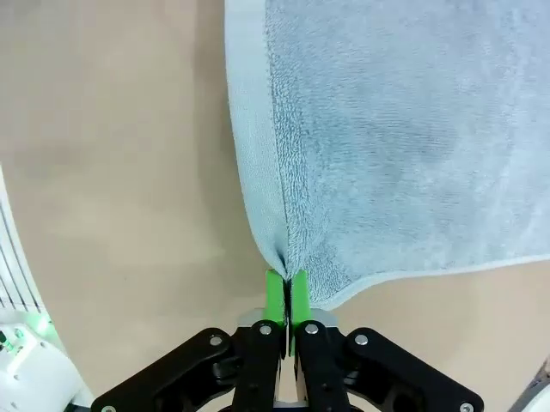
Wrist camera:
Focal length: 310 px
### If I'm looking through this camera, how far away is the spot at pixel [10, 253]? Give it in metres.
0.314 metres

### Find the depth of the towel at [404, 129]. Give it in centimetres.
15.4 centimetres

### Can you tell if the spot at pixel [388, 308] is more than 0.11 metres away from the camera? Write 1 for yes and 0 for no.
1

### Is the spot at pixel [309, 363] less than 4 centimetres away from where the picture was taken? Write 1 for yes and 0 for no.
0

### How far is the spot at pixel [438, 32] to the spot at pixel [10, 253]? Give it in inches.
20.3 inches

